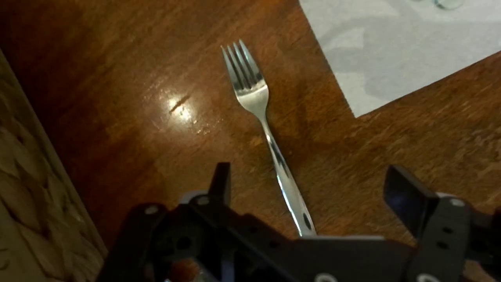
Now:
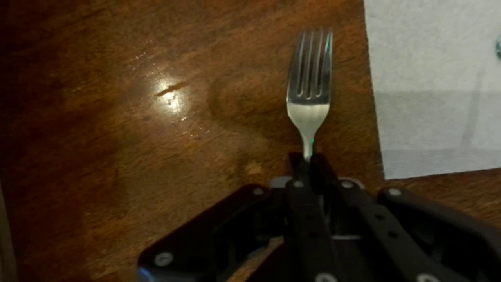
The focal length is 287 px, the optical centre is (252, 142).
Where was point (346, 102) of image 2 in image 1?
[307, 70]
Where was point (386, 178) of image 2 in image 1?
[355, 116]
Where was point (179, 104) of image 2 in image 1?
[189, 112]
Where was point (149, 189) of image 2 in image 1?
[187, 180]
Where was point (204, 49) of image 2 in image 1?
[193, 67]
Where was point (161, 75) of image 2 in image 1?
[169, 96]
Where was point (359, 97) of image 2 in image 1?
[316, 63]
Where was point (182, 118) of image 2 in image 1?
[194, 122]
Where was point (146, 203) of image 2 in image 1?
[188, 190]
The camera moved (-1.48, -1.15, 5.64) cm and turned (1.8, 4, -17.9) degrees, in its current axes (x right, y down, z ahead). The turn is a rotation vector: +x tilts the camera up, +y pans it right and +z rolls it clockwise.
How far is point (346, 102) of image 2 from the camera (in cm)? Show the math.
In image 1: (307, 70)
Lens distortion: small
With the camera's turn undone = (307, 70) rotated by (-1.8, -4, 17.9) degrees = (304, 97)
Disparity in x = 304 - 346 = -42 px
Pixels from centre = 304 - 252 = 52 px
Depth = (focal length · move right - pixels from centre · move ahead) / disparity = (287 · (-1.48) - 52 · 5.64) / (-42) = (-424.76 - 293.28) / (-42) = -718.04 / (-42) = 17.1 cm
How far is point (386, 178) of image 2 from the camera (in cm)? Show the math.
In image 1: (355, 116)
Lens distortion: small
With the camera's turn undone = (355, 116) rotated by (-1.8, -4, 17.9) degrees = (335, 154)
Disparity in x = 335 - 386 = -51 px
Pixels from centre = 335 - 252 = 83 px
Depth = (focal length · move right - pixels from centre · move ahead) / disparity = (287 · (-1.48) - 83 · 5.64) / (-51) = (-424.76 - 468.12) / (-51) = -892.88 / (-51) = 17.5 cm
